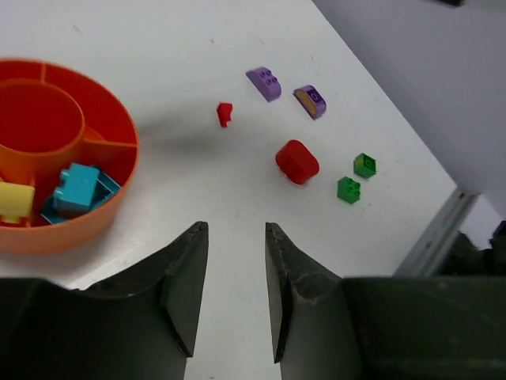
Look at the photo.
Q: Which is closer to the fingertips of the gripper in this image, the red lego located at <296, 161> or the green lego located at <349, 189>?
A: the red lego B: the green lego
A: A
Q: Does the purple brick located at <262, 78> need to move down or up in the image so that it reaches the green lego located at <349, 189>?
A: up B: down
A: B
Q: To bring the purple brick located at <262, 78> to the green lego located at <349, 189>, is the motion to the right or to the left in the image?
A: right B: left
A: A
